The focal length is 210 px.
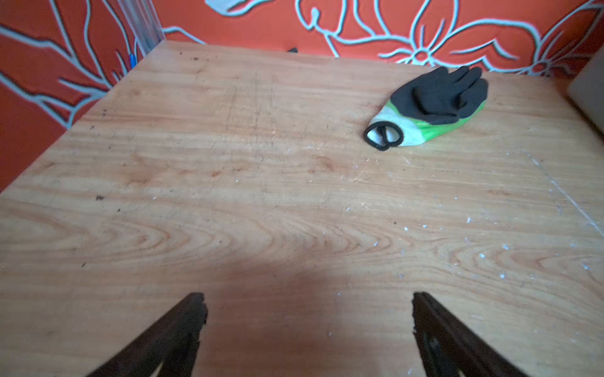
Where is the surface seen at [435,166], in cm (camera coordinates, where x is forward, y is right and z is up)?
(23.7, 14.8, 1.8)

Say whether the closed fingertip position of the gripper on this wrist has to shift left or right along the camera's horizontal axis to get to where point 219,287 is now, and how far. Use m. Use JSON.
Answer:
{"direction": "left", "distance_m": 0.061}

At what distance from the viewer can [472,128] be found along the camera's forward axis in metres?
0.283

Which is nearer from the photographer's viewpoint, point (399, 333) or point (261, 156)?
point (399, 333)

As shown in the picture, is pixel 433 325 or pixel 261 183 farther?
pixel 261 183

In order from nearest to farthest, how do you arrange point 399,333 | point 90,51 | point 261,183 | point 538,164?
1. point 399,333
2. point 261,183
3. point 538,164
4. point 90,51

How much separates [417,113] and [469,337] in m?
0.248

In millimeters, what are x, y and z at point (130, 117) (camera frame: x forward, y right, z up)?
(261, -214, 77)

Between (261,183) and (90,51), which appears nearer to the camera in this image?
(261,183)

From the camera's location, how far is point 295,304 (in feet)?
0.490

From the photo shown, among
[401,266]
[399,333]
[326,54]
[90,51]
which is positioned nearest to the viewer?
[399,333]

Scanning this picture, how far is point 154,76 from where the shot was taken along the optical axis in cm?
31.9

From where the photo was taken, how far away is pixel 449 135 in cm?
27.2

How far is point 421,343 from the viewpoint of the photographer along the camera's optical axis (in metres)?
0.087

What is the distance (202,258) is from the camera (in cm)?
16.4

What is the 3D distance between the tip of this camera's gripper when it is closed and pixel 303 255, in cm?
7.5

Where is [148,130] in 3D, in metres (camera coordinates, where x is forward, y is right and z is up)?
(0.247, -0.182, 0.058)

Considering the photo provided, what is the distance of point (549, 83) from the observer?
0.390 meters

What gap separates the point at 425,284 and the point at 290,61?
364mm

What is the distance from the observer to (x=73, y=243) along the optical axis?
0.165 metres

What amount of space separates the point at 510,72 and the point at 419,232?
1.461 feet

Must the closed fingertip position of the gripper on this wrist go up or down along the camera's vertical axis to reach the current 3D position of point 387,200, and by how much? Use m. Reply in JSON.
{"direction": "up", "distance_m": 0.035}

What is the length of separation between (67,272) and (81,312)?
3.4 cm

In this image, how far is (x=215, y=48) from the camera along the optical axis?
38.5 cm

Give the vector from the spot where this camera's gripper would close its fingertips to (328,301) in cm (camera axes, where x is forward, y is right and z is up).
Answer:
(5.7, 1.8, -2.9)

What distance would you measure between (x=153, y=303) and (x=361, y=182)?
0.194 meters

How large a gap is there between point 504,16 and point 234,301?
21.84 inches
